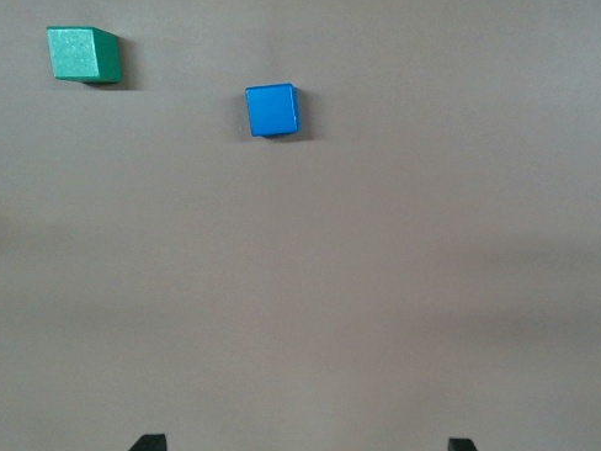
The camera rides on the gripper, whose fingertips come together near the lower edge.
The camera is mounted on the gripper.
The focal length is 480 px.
To center the blue block at x=274, y=116 on the gripper's axis, what sideways and vertical motion is required? (Unit: meters) Count right and up as positive.

(-0.060, 0.187)

